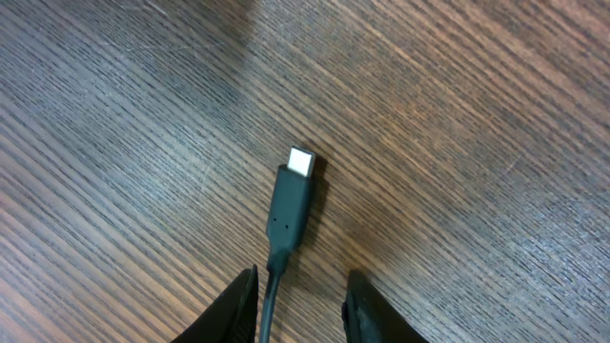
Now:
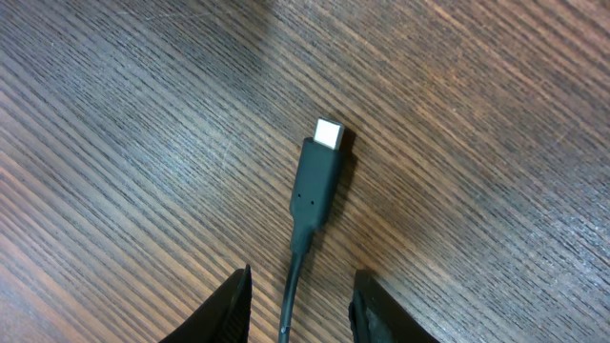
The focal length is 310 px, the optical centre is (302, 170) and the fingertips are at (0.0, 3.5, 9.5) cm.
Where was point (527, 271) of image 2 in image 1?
[487, 288]
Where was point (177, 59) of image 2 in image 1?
[157, 88]
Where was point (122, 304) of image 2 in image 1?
[101, 326]
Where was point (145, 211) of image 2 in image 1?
[125, 232]
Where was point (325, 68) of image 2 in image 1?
[297, 100]
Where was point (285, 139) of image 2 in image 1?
[261, 165]
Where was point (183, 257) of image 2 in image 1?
[163, 278]
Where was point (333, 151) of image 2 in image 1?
[305, 179]
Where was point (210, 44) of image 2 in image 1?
[188, 75]
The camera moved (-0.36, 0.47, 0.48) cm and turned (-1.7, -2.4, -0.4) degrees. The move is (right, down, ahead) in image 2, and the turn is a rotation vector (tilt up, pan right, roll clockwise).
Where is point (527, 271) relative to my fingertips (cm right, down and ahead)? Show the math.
In image 1: (487, 288)
Lens distortion: small
With the camera's turn undone = (487, 288) rotated by (1.7, 2.4, 0.4) degrees = (502, 282)
Disparity in x = 502 - 527 = -25 px
Pixels from centre = 502 - 302 = 200 px
Depth = (focal length * move right - pixels from centre * move ahead) / disparity = (310 * (-0.36) - 200 * 0.48) / (-25) = (-111.6 - 96) / (-25) = -207.6 / (-25) = 8.3 cm
Right of the camera = (x - centre x) * depth / focal length = (527 - 302) * 8.3 / 310 = 6.0 cm
Down from the camera = (y - centre y) * depth / focal length = (271 - 170) * 8.3 / 310 = 2.7 cm
Offset = (right, down, depth) - fingertips = (6.0, 2.7, 8.3) - (0.0, 3.5, 9.5) = (6.0, -0.8, -1.2) cm
If I closed now, would that point be between the fingertips? no
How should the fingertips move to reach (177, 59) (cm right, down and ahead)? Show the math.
In image 1: (157, 88)
Lens distortion: small
With the camera's turn undone = (157, 88) rotated by (1.7, 2.4, 0.4) degrees = (172, 79)
Disparity in y = 79 - 59 = 20 px
Pixels from centre = 79 - 170 = -91 px
Depth = (focal length * move down - pixels from centre * move ahead) / disparity = (310 * 0.47 - (-91) * 0.48) / 20 = (145.7 - (-43.68)) / 20 = 189.38 / 20 = 9.5 cm
Right of the camera = (x - centre x) * depth / focal length = (177 - 302) * 9.5 / 310 = -3.8 cm
Down from the camera = (y - centre y) * depth / focal length = (59 - 170) * 9.5 / 310 = -3.4 cm
Offset = (right, down, depth) - fingertips = (-3.8, -3.4, 9.5) - (0.0, 3.5, 9.5) = (-3.8, -6.9, 0.0) cm
If I closed now, would that point be between the fingertips? no
